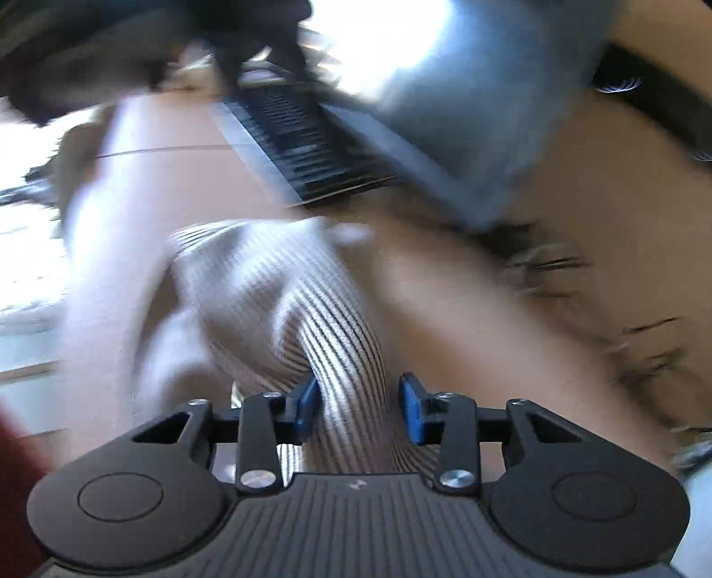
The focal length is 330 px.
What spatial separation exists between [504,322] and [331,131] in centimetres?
35.4

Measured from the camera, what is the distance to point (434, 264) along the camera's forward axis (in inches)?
15.74

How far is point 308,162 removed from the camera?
1.329 feet

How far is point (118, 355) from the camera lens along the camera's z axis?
0.20m

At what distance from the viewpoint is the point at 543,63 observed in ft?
0.64

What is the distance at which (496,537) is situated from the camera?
0.04m

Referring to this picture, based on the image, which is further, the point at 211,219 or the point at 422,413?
the point at 211,219

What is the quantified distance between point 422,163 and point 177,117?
0.50 metres

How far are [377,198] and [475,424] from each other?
433 millimetres

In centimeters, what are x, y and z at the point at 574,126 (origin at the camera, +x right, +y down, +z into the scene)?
(28.8, -21.8, 34.5)

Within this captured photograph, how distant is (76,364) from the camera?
0.18 meters

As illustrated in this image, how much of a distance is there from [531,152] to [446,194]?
0.09 m

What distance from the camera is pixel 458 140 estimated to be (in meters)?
0.28

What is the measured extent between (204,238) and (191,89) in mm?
739

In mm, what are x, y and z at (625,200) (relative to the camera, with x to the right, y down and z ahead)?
(326, -111, 308)

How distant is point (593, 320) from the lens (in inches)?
14.13

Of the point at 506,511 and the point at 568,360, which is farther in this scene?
the point at 568,360

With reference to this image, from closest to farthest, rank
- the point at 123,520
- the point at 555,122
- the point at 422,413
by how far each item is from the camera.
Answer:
the point at 123,520 → the point at 422,413 → the point at 555,122

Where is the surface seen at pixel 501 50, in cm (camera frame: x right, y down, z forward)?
(12.5, -20.9, 22.3)

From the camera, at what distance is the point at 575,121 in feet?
1.12

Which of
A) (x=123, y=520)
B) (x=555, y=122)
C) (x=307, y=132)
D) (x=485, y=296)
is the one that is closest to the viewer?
(x=123, y=520)

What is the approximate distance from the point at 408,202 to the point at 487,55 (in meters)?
0.27

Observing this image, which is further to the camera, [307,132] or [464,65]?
[307,132]
